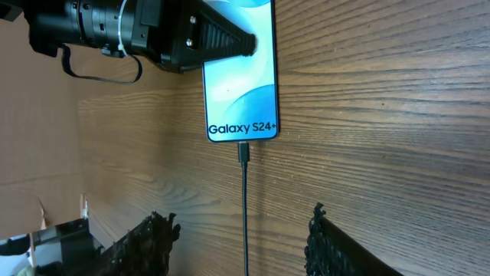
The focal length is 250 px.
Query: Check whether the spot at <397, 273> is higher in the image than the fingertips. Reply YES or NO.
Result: NO
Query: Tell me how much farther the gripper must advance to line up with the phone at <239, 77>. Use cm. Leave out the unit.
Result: 20.1
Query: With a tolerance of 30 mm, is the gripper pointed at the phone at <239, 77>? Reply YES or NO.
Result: YES
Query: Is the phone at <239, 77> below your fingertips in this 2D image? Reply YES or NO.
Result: NO
